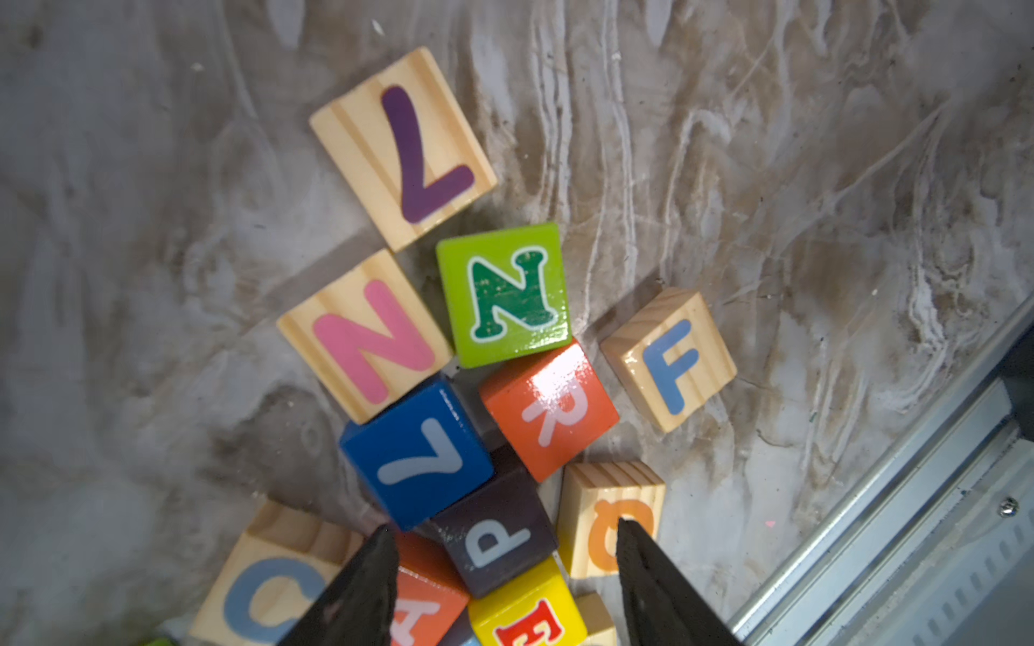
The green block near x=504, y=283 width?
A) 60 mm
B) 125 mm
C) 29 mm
C

